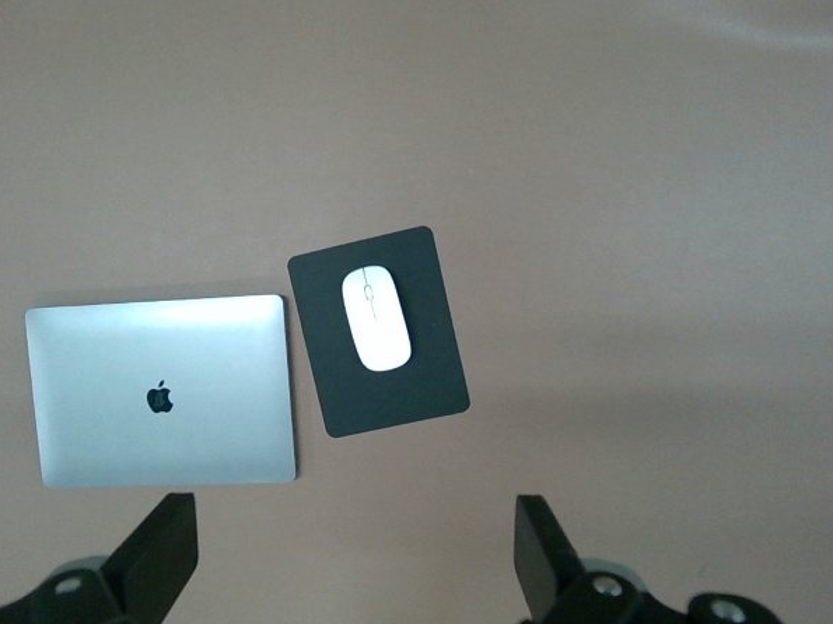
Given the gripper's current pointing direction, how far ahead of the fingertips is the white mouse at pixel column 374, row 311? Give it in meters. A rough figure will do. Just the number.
0.42
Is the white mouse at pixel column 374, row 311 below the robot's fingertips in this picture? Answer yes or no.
No.
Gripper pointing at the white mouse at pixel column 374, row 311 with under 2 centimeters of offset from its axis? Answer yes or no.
No.
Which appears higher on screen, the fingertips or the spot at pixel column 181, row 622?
The fingertips.
